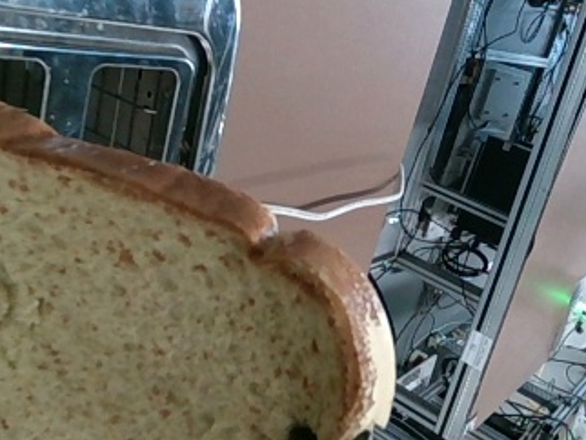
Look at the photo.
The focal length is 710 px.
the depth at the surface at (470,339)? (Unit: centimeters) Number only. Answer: 146.7
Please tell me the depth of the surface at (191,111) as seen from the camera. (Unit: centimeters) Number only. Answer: 26.9
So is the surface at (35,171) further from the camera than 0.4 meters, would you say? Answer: No
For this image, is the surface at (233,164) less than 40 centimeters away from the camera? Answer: No
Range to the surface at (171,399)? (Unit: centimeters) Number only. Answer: 17.9
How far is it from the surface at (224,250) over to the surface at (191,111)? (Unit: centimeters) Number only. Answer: 12.2
